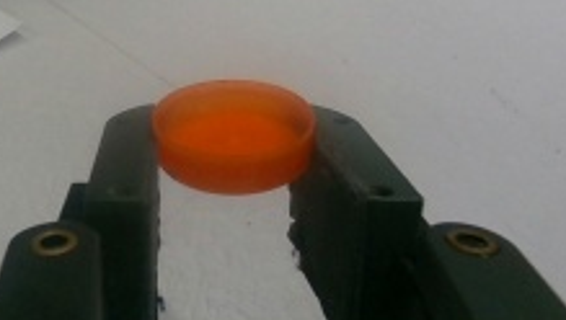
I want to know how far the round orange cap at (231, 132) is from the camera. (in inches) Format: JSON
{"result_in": 3.9}
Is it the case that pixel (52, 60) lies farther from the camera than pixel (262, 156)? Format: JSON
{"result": true}
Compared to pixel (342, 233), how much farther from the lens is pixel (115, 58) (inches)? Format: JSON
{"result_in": 5.2}
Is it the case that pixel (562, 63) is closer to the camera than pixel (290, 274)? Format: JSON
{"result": false}
